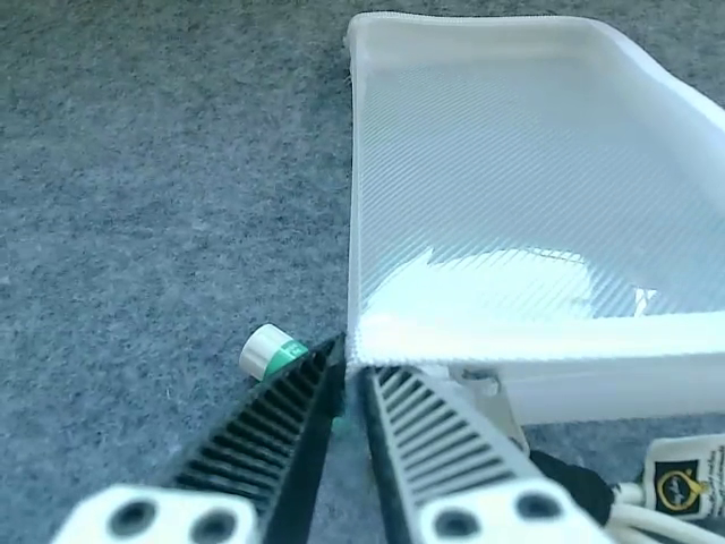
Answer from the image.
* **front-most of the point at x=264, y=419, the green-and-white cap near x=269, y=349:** The point at x=264, y=419
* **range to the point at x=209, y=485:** 3.3 in
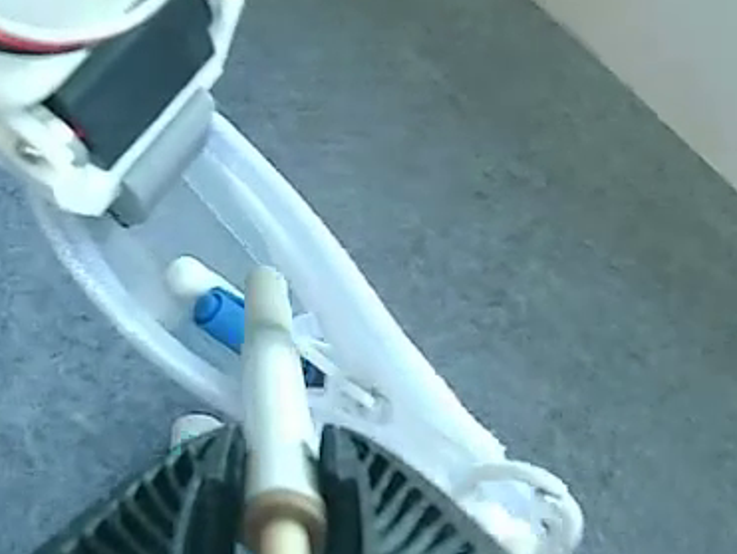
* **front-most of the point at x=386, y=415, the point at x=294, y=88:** The point at x=386, y=415
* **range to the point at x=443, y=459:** 6.6 in
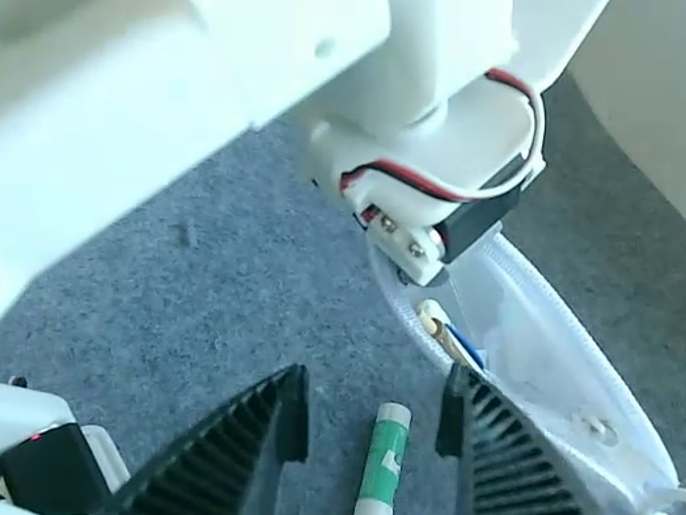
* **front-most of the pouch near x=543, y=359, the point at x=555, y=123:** The pouch near x=543, y=359
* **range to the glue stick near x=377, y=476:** 12.4 in
